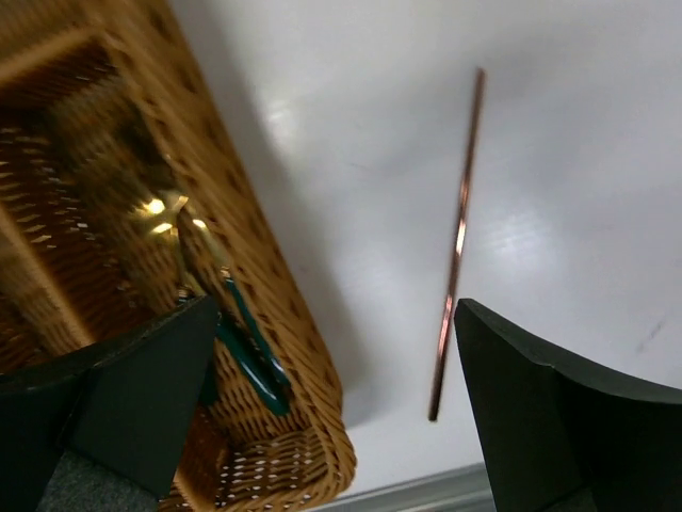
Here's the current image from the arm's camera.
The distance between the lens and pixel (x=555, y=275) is 25.6 centimeters.
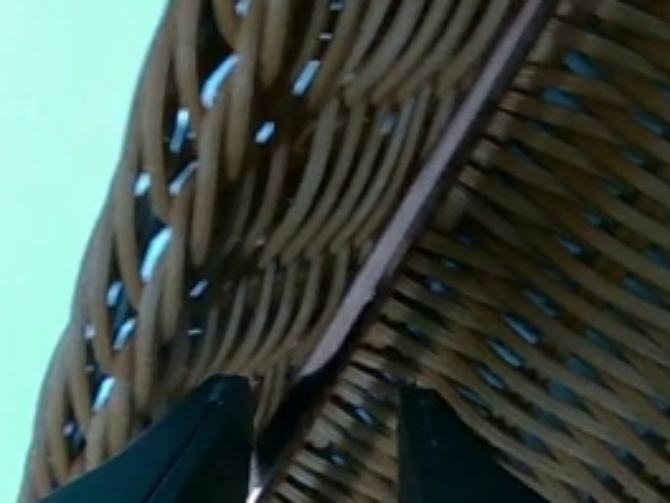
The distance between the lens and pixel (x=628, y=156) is 15.0 centimeters.
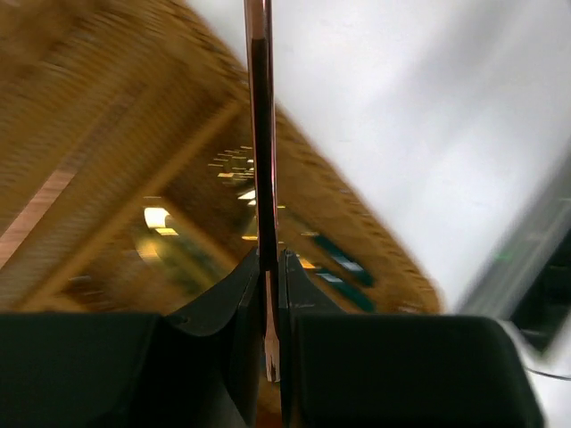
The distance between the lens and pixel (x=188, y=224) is 28.2 centimeters.
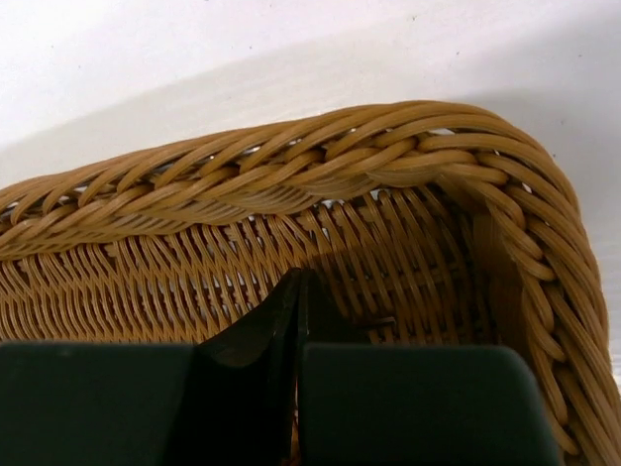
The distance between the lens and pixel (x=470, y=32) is 13.5 centimeters.
